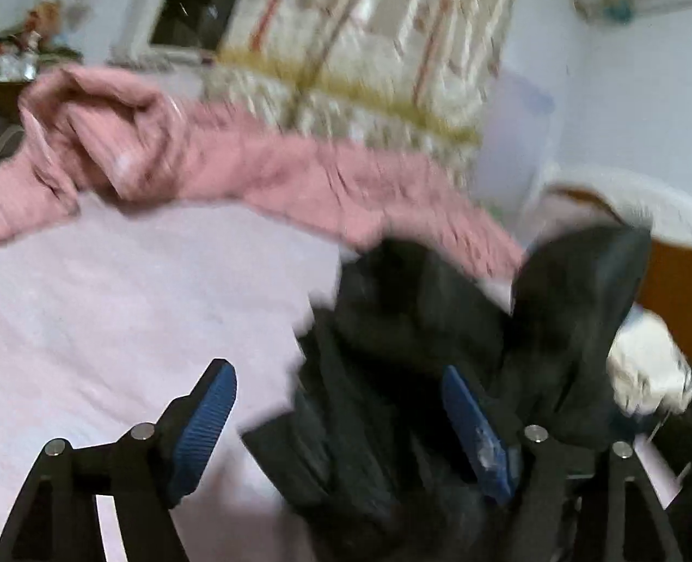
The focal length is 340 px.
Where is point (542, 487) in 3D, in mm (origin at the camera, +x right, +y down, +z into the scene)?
(41, 42, 50)

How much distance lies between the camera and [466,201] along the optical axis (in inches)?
39.66

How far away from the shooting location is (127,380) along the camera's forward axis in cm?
22.1

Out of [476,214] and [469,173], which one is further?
[469,173]

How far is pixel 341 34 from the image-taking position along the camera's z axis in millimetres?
1073

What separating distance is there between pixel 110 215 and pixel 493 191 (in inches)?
63.63

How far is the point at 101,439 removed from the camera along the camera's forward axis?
163 millimetres

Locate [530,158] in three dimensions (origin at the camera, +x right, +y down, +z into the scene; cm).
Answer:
(96.7, -63.1, 147.1)

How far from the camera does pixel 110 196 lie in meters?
0.517

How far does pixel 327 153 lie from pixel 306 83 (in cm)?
55.3

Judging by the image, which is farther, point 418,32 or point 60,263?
point 418,32

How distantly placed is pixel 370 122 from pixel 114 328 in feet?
3.957

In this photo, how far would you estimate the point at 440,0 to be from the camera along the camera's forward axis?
1.000m

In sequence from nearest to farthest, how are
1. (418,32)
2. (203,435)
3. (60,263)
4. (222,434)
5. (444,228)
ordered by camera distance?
(203,435) → (222,434) → (60,263) → (444,228) → (418,32)

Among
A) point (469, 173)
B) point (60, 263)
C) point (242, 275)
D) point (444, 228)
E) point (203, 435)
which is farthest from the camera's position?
point (469, 173)

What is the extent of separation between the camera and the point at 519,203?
1.580 meters

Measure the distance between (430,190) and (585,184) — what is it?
0.873 m

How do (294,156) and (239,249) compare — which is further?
(294,156)

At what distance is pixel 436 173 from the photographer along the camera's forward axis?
99.1 centimetres

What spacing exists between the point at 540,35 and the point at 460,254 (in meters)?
1.473

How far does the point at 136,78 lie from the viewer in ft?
1.330

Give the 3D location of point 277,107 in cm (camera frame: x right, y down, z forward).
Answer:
(-25.9, -66.4, 113.4)

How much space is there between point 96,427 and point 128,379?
0.059 m
